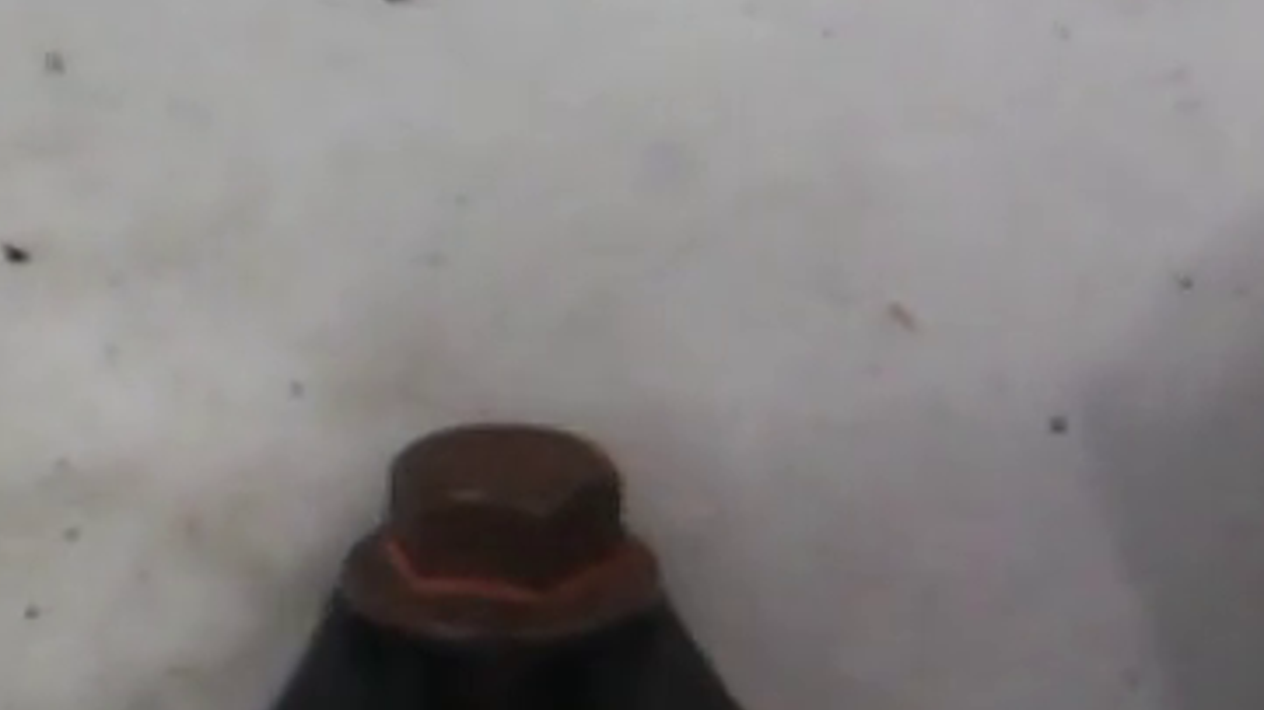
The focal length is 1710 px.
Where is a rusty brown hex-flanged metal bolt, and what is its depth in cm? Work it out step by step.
Position in the image: (498, 526)
Opposite edges: (365, 536), (639, 536)
Apparent size = 639 - 365 = 274 px
True size ≈ 1.8 cm
Depth = focal length · true size / apparent size = 1710 · 1.8 / 274 = 11.2 cm
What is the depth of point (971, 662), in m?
0.122
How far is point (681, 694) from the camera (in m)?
0.097
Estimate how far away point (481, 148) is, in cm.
11.2
